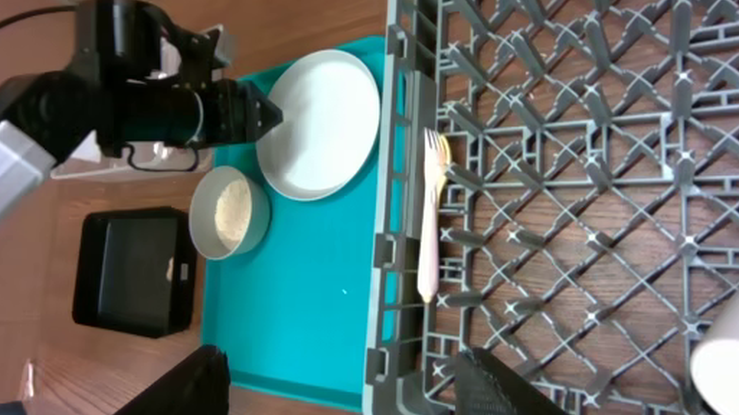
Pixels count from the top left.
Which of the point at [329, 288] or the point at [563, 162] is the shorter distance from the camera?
the point at [563, 162]

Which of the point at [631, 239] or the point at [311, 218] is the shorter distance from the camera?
the point at [631, 239]

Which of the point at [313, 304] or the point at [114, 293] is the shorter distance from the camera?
the point at [313, 304]

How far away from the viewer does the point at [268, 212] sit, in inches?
23.4 in

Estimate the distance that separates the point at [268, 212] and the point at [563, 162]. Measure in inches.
13.8 in

